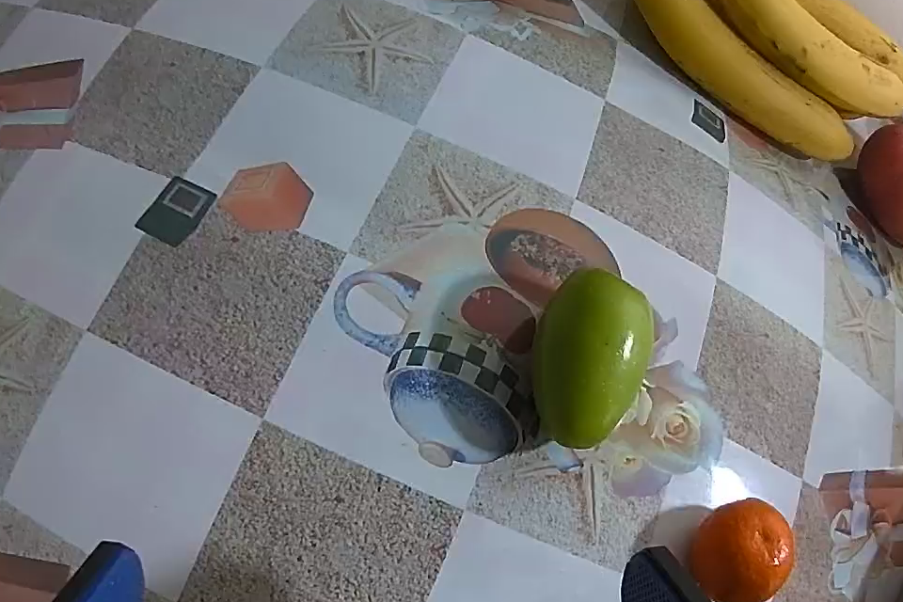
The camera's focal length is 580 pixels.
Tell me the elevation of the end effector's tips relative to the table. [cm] ~3.6 centimeters
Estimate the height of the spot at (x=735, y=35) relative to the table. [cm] ~3.2 centimeters
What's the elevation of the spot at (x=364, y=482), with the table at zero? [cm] ~0.0 centimeters
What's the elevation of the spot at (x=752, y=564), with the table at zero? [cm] ~2.8 centimeters
